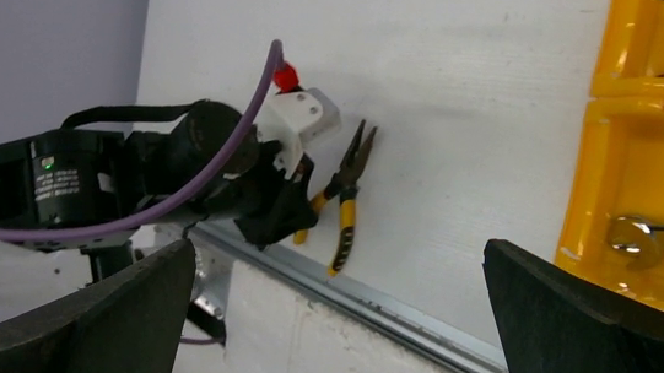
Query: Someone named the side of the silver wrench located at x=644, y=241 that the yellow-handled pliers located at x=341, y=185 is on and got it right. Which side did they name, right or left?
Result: left
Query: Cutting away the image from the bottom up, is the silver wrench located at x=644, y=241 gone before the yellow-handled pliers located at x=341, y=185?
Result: yes
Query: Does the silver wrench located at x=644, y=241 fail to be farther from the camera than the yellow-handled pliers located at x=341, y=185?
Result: yes
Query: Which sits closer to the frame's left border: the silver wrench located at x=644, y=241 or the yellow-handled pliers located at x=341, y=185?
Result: the yellow-handled pliers
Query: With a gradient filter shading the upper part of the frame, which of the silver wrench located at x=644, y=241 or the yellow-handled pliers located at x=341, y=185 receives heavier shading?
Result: the yellow-handled pliers
